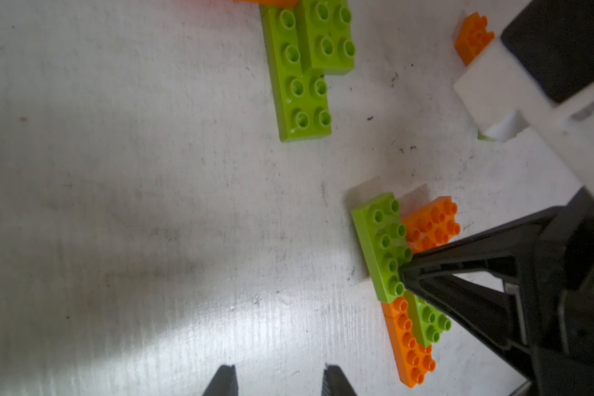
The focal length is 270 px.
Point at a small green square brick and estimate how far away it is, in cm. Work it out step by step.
Location: (380, 230)
Edge pixels: (372, 199), (401, 295)
Apparent span = sqrt((401 - 372)**2 + (295 - 199)**2) = 100 px
Actual span ~ 6.5 cm
Depth = focal length * actual span / apparent span = 270 * 6.5 / 100 = 17.6 cm
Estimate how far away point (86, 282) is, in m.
0.116
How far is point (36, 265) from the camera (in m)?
0.108
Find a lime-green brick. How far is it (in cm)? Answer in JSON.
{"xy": [303, 118], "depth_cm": 15.0}
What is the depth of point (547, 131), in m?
0.095
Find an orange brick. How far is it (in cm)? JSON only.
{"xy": [476, 37], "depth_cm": 22.6}
